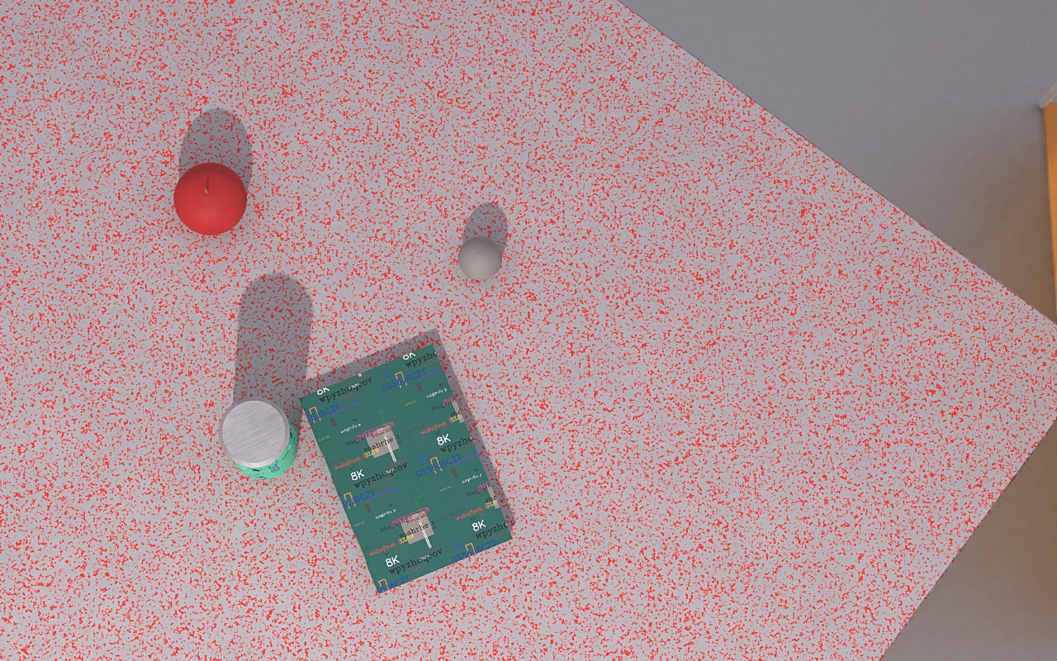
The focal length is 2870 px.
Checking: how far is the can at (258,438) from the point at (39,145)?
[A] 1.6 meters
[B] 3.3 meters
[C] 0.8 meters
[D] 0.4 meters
[D]
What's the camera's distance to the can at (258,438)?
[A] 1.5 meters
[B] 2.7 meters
[B]
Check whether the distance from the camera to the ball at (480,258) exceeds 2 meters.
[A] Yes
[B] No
[A]
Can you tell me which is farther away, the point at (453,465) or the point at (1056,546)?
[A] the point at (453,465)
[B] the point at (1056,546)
[B]
